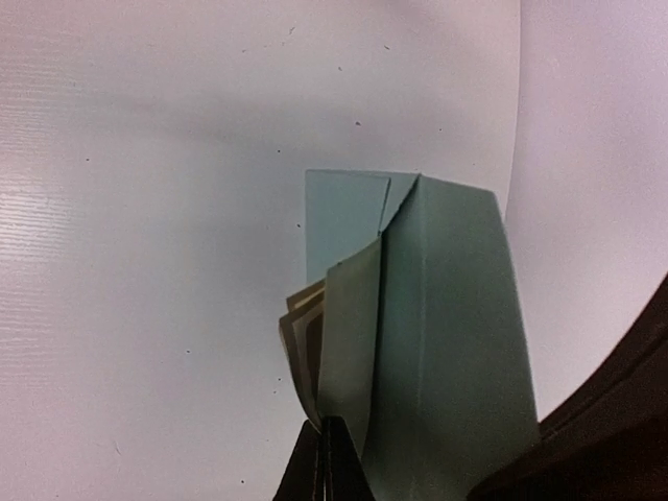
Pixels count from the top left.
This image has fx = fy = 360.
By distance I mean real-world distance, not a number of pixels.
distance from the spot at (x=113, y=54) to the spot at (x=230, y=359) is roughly 0.277m
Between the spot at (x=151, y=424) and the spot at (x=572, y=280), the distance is 0.583m.
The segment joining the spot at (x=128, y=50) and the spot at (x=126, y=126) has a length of 0.060m.
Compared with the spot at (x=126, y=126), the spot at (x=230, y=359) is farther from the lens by 0.087m.
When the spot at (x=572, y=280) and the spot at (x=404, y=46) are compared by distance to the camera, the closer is the spot at (x=404, y=46).
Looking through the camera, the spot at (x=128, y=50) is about 0.212m away.
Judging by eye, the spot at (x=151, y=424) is 0.278m from the camera.
